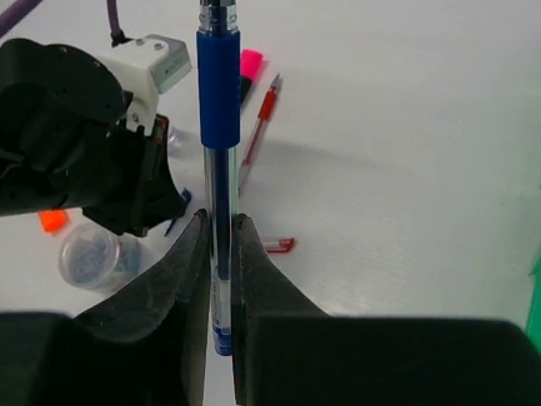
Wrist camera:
what depth is point [419, 294] at
[1] 38.0 cm [2] 18.4 cm
=> 1
What distance separates point [517, 203] from the camera?
[1] 57.5 cm [2] 38.1 cm
=> 2
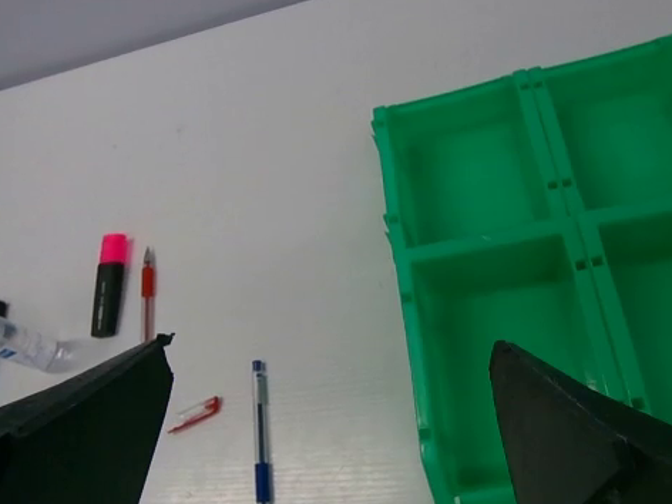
what depth is point [581, 20] at
[1] 87.7 cm [2] 53.0 cm
=> 2
What distance separates point [315, 437] from the camera?
[1] 21.3 cm [2] 15.0 cm [3] 42.9 cm [4] 30.2 cm
=> 3
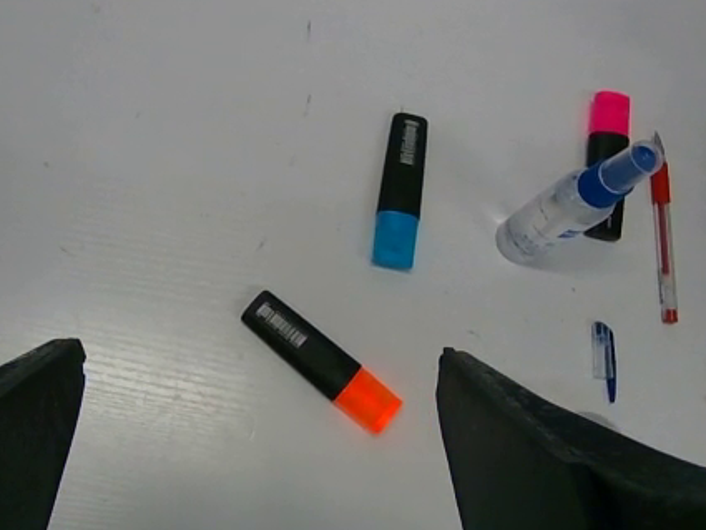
what depth is point [339, 505] at
[1] 36.7 cm [2] 18.1 cm [3] 12.7 cm [4] 25.8 cm
=> 1
What distance separates point [384, 436] from the camera?
[1] 59.8 cm [2] 38.4 cm
=> 2
